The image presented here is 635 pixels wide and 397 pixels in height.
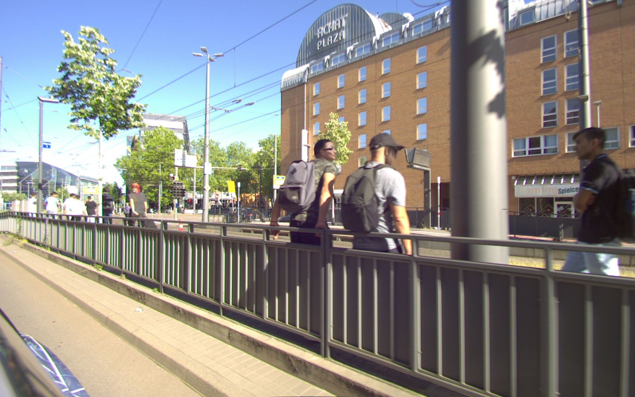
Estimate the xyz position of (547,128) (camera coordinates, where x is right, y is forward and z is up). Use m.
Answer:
(19.96, 28.05, 5.68)

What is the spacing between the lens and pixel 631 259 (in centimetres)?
221

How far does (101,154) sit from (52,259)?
8.93ft

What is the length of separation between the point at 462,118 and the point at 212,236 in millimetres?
16314

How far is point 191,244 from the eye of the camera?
40.6 feet

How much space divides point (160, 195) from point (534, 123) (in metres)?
73.5

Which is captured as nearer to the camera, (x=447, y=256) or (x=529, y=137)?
(x=447, y=256)

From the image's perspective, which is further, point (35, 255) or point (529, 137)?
point (529, 137)

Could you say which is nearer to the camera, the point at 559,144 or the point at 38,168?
the point at 38,168

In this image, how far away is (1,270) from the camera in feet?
25.3

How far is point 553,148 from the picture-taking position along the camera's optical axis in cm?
2807

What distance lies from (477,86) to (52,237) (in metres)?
10.3

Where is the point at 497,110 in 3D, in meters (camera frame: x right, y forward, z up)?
(1.11, 1.97, 0.50)

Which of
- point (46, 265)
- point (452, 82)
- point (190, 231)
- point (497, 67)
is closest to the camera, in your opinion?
point (497, 67)

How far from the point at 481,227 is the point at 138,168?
84.8m

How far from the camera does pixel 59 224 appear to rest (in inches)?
317

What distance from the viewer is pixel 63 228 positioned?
25.5 ft

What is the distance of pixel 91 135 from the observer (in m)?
8.18

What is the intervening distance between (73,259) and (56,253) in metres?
1.39

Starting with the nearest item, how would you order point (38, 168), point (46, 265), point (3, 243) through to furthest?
point (46, 265)
point (38, 168)
point (3, 243)

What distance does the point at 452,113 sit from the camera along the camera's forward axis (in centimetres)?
222

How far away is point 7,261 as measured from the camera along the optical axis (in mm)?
9128

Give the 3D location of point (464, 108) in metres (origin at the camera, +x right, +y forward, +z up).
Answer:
(0.97, 2.12, 0.55)
